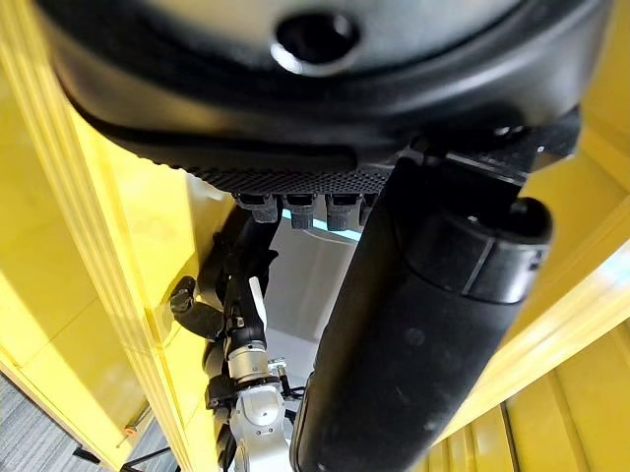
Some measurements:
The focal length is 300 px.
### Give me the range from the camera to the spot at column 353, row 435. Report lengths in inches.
2.9 inches.

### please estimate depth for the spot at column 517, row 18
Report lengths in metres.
0.039 metres.

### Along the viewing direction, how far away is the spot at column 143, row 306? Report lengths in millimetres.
348 millimetres.

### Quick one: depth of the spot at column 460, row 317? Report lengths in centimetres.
5.6 centimetres.

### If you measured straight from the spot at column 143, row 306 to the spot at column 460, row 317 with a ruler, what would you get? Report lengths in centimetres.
38.2 centimetres.

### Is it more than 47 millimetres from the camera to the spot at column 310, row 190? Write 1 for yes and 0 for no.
1

